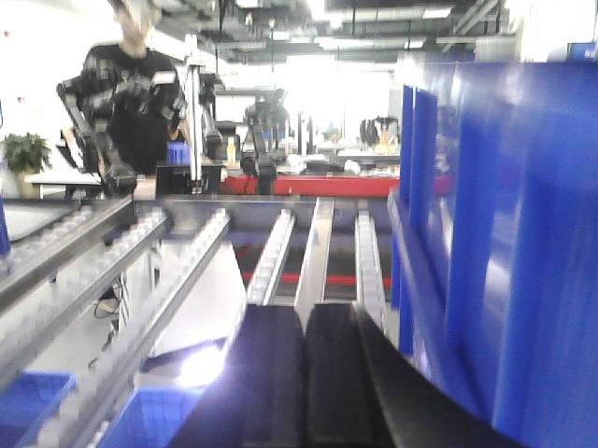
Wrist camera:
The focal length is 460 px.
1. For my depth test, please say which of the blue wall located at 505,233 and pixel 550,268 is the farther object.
The blue wall located at 505,233.
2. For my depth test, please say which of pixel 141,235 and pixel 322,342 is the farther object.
Pixel 141,235.
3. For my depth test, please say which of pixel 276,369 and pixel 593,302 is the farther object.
Pixel 593,302.
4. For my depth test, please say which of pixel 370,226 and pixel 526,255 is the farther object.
Pixel 370,226.
